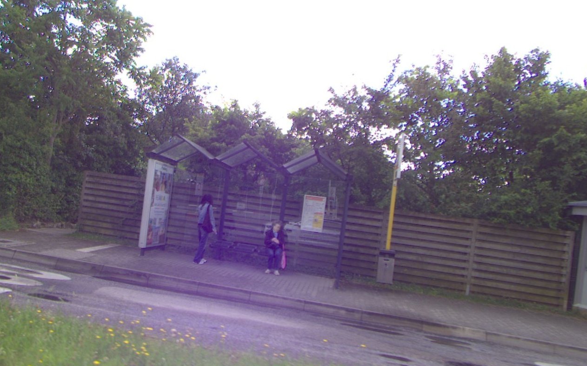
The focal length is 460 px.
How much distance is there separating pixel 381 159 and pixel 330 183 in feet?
4.89

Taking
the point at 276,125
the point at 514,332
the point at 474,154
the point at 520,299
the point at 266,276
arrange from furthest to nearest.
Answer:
the point at 474,154
the point at 276,125
the point at 520,299
the point at 266,276
the point at 514,332

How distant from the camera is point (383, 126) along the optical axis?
41.9 ft

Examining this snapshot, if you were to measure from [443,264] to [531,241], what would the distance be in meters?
2.02

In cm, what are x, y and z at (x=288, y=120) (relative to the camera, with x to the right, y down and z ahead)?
(-20, -175, 1358)

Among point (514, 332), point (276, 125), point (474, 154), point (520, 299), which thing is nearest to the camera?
point (514, 332)

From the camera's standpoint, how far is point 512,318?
943 cm

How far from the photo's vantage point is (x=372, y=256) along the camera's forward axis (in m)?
11.8

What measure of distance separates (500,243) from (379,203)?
9.60 ft

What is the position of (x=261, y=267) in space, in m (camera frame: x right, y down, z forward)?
(-0.79, 1.99, 11.13)

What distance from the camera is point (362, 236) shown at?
11818 millimetres

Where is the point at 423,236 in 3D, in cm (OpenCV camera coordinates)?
(314, 126, 1166)

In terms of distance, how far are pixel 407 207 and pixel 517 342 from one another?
472cm

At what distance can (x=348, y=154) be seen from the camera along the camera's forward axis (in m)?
12.5

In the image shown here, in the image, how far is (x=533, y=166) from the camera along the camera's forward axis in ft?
39.2

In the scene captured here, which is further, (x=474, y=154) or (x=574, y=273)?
(x=474, y=154)

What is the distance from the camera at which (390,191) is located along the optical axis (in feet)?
41.6

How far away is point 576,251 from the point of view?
1210cm

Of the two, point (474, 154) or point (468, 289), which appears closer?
point (468, 289)

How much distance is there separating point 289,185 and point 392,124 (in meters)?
4.41

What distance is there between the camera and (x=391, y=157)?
12755mm

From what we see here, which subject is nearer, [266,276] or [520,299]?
[266,276]

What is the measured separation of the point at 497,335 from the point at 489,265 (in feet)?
12.8
